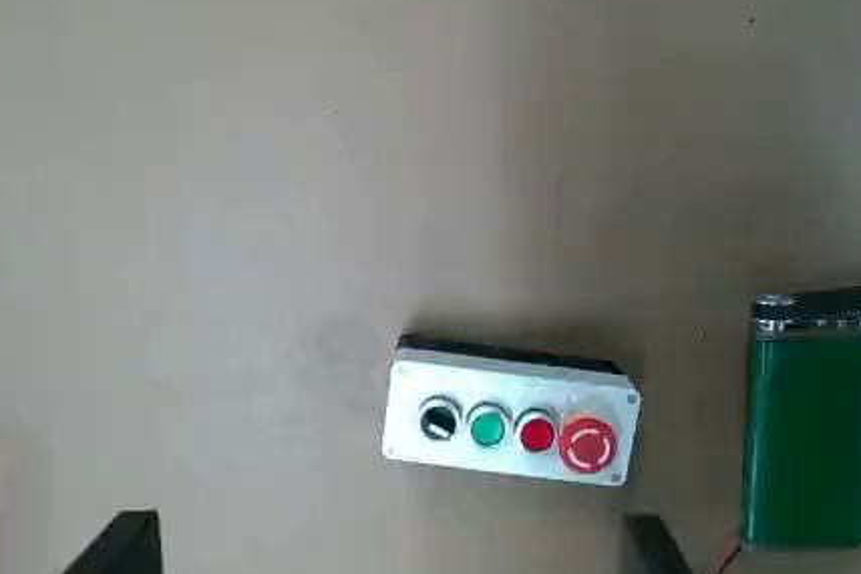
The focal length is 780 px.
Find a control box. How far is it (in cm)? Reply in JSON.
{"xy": [511, 411], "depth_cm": 52.7}
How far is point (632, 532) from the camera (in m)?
0.15
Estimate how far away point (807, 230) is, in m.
0.57
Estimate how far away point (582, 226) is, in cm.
57.4
